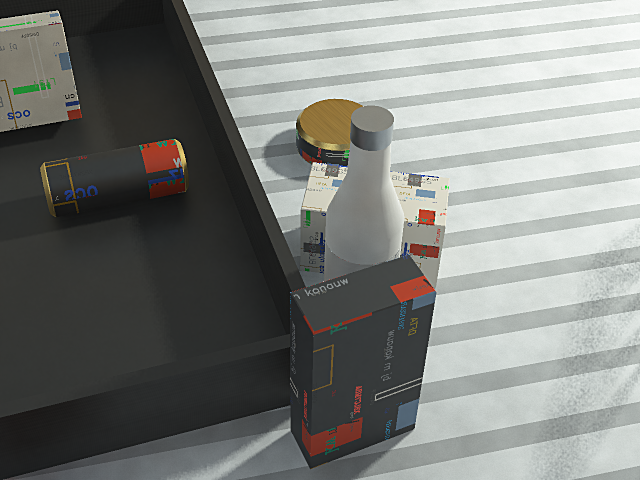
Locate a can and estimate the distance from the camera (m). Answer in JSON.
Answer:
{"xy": [325, 131], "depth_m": 0.958}

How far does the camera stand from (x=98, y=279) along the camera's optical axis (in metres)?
0.850

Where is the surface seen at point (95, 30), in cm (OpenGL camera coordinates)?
(-27.1, 25.3, -113.3)

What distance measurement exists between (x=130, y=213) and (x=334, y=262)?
27.2 centimetres

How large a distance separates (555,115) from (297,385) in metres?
0.518

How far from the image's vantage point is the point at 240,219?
910mm

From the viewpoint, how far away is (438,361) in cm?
79.5

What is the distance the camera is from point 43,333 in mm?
804

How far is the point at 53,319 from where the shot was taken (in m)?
0.815

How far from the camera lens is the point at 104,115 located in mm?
1022

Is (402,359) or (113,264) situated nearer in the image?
(402,359)

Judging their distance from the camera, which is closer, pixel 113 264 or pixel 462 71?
pixel 113 264

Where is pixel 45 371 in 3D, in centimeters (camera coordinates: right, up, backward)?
(-22.7, -10.9, -77.5)

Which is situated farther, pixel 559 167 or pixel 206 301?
pixel 559 167

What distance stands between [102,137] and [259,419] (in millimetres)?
396

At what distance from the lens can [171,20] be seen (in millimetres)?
1093

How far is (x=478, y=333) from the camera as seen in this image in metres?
0.818

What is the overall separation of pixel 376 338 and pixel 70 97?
0.494 meters
